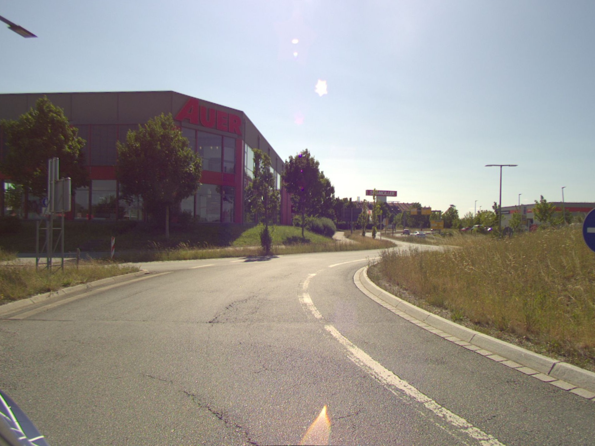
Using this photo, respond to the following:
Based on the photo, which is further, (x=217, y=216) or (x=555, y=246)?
(x=217, y=216)

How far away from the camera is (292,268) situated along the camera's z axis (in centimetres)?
1341

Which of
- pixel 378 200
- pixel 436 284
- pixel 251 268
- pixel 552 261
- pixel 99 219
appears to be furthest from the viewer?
pixel 378 200

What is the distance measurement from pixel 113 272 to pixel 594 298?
1164 centimetres

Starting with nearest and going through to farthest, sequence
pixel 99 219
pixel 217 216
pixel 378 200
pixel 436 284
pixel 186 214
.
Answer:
pixel 436 284, pixel 186 214, pixel 99 219, pixel 217 216, pixel 378 200

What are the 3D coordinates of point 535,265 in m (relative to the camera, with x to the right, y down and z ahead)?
(5.29, 0.93, 8.23)

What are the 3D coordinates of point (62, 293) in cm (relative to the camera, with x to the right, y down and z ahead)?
(-536, 155, 848)

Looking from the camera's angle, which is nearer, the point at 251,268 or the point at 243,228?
the point at 251,268

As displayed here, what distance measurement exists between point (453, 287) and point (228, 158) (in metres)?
30.8

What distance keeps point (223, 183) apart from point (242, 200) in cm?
295

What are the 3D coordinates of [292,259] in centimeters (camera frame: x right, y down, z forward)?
(-25, 174, 1789)

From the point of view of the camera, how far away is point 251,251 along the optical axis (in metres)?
21.9

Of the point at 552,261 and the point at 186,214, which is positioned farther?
the point at 186,214

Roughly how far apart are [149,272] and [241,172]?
2394 cm

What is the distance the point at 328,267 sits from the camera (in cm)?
1387

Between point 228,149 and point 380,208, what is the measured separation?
18.9m

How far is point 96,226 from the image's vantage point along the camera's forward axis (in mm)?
29948

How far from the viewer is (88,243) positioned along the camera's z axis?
23.3 meters

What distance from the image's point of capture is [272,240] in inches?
864

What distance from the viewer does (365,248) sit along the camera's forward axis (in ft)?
88.0

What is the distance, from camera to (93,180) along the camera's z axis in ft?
102

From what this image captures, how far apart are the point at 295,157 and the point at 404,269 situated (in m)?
26.4

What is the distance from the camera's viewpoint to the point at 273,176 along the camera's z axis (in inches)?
843
